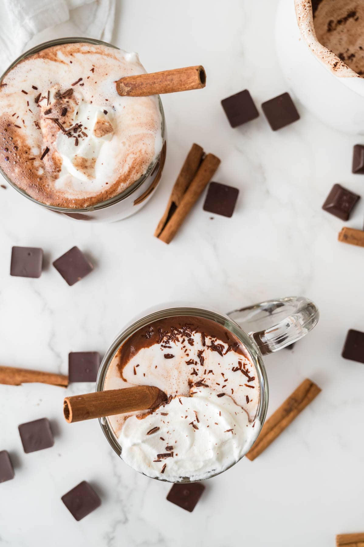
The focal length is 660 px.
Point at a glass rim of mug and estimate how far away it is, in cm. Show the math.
Pixel: (177, 313)
Endpoints: (97, 387), (259, 350)
Size in the image = √((259 − 97)² + (387 − 350)²) = 166 px
True size ≈ 8.5 cm
Depth = focal length × true size ÷ size in the image = 660 × 8.5 ÷ 166 = 33.8 cm
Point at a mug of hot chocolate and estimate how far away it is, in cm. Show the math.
Pixel: (191, 387)
Endpoints: (110, 441), (311, 303)
Size in the image = √((311 − 110)² + (441 − 303)²) = 244 px
True size ≈ 12.3 cm
Depth = focal length × true size ÷ size in the image = 660 × 12.3 ÷ 244 = 33.3 cm
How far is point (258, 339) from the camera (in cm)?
34.7
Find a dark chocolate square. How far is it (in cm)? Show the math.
Pixel: (81, 500)
Endpoints: (68, 510), (94, 491)
Size in the image = √((94 − 68)² + (510 − 491)²) = 32 px
True size ≈ 2.0 cm
Depth = focal length × true size ÷ size in the image = 660 × 2.0 ÷ 32 = 41.2 cm
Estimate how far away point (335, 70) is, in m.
0.330
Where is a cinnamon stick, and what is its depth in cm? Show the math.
Pixel: (111, 402)
Endpoints: (63, 411), (165, 394)
Size in the image = √((165 − 63)² + (411 − 394)²) = 103 px
True size ≈ 4.8 cm
Depth = focal length × true size ÷ size in the image = 660 × 4.8 ÷ 103 = 30.8 cm
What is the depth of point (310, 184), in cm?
40.2
